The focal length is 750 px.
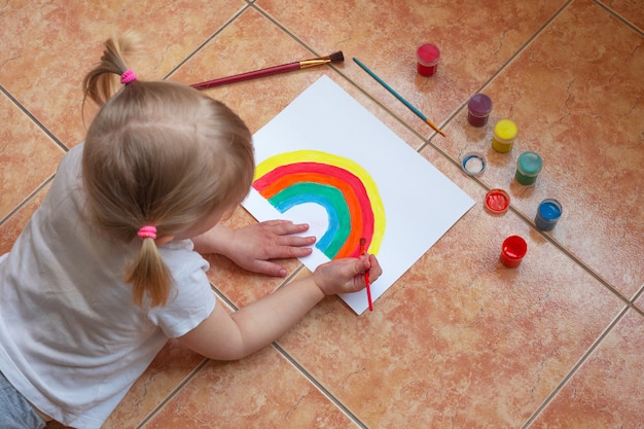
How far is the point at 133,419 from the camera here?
1.14 metres

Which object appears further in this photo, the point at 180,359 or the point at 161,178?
the point at 180,359

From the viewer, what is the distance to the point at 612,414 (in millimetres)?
1115

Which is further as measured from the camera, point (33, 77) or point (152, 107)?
point (33, 77)

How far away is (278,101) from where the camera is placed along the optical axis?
1325 mm

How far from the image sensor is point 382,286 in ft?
3.90

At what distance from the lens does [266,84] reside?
52.7 inches

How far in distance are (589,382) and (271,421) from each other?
481mm

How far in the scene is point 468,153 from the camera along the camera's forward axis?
1.27m

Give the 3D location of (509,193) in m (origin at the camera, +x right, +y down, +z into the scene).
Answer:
(0.31, -0.03, 1.25)

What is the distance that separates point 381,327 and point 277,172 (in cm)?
31

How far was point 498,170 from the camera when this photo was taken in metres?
1.26

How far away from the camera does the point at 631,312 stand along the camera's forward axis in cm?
117

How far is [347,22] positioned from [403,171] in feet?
1.05

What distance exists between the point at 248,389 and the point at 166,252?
310 millimetres

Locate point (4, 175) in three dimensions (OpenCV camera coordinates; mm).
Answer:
(-550, -68, 1309)

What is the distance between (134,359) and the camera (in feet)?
3.55

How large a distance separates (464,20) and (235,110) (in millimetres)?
447

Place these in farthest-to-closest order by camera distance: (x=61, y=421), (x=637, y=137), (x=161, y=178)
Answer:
(x=637, y=137) > (x=61, y=421) > (x=161, y=178)

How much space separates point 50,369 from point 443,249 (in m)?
0.61

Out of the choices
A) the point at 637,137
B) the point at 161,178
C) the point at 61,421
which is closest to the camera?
the point at 161,178

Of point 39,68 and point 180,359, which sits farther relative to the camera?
point 39,68

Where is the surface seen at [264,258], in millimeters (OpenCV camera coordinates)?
(-91, 71, 1203)
